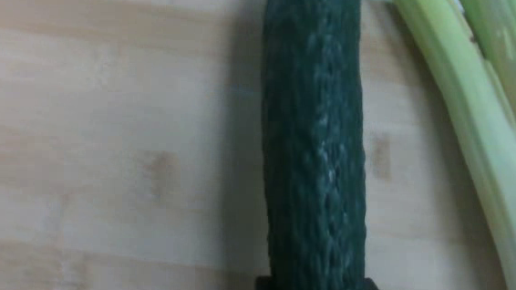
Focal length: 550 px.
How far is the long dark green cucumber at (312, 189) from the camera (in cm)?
16.1
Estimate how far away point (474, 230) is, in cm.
24.1
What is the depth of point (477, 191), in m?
0.231
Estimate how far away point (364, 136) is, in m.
0.250
